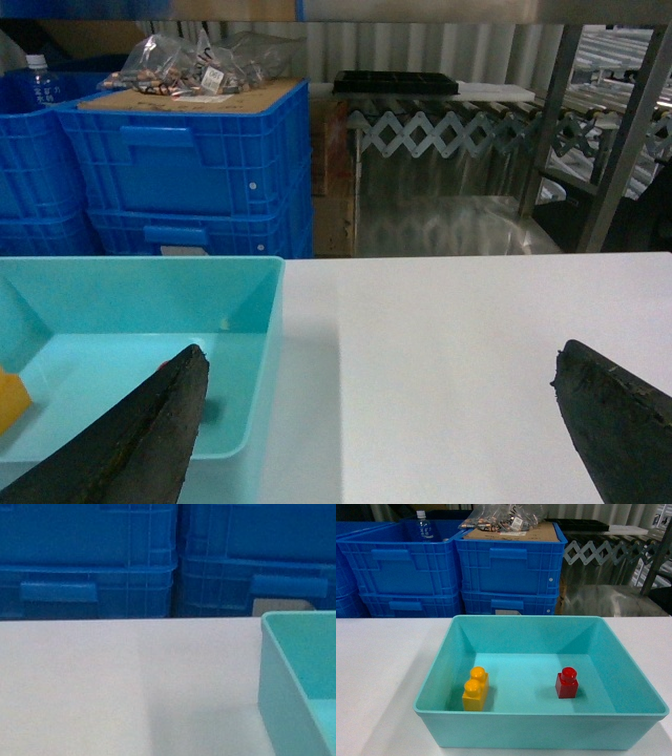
The distance from the camera to point x=207, y=595 minus the distance to point x=125, y=533 comes out to 10 cm.
The vector from point x=205, y=692 to point x=207, y=595 has a length of 24 cm.
The z-distance from the camera to point x=78, y=706 is 48 cm.
